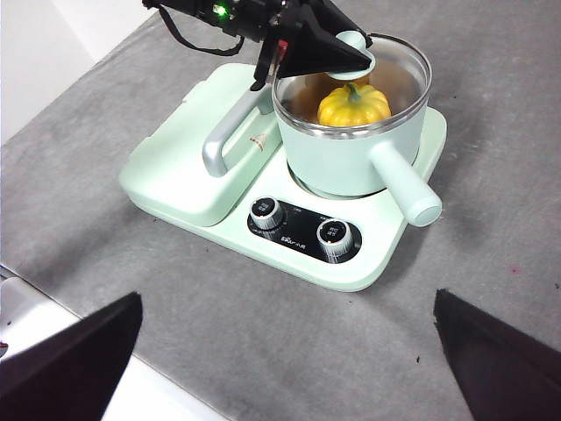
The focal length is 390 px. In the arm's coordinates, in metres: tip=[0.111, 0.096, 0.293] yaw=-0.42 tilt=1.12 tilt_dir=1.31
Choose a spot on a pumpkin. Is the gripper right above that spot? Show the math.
Pumpkin: at (352, 104)
Where the gripper would land: below the picture
Error right in the picture ≈ 0.025 m
Error up in the picture ≈ 0.305 m
Picture right, in the arm's axes = (cos(yaw), sin(yaw)) = (cos(-0.42), sin(-0.42)) = (0.913, -0.408)
Picture up, in the arm's axes = (-sin(yaw), cos(yaw)) = (0.408, 0.913)
Move = error right × picture right + error up × picture up = 0.025 × (0.913, -0.408) + 0.305 × (0.408, 0.913) = (0.147, 0.268) m
Goal = tip + move = (0.111, 0.096) + (0.147, 0.268) = (0.258, 0.364) m
Distance to move = √(0.147² + 0.268²) = 0.306 m
Lined up (within 0.02 m)? 0.306 ≥ 0.02, so no
